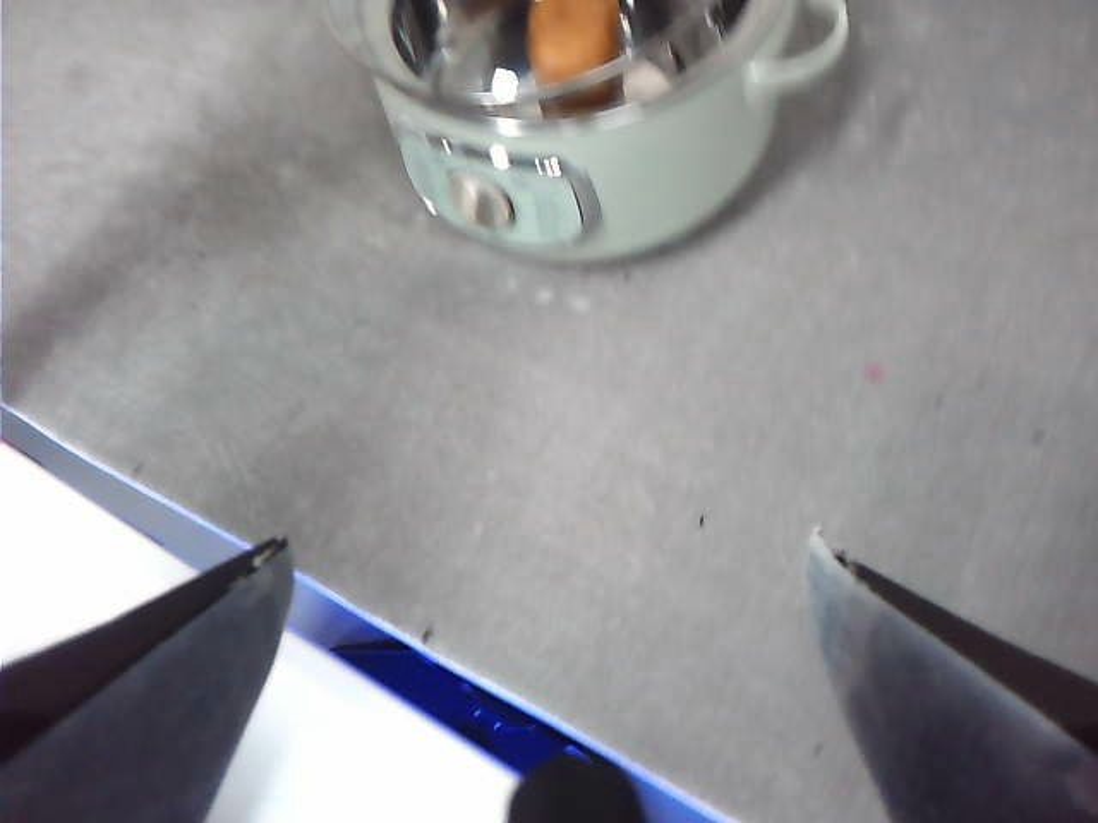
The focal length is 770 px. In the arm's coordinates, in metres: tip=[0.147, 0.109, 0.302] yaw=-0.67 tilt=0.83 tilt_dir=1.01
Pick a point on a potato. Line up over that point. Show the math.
Potato: at (575, 43)
Spot straight below the gripper: (623, 705)
Offset right in the picture ≈ -0.014 m
Offset up in the picture ≈ 0.346 m
Picture right, in the arm's axes = (cos(yaw), sin(yaw)) = (cos(-0.67), sin(-0.67)) = (0.784, -0.621)
Picture up, in the arm's axes = (-sin(yaw), cos(yaw)) = (0.621, 0.784)
Move = offset right × picture right + offset up × picture up = -0.014 × (0.784, -0.621) + 0.346 × (0.621, 0.784) = (0.204, 0.280) m
Goal = tip + move = (0.147, 0.109) + (0.204, 0.280) = (0.351, 0.389) m
Distance to move = √(0.204² + 0.280²) = 0.346 m
Lined up before the move (within 0.02 m)? 0.346 ≥ 0.02, so no
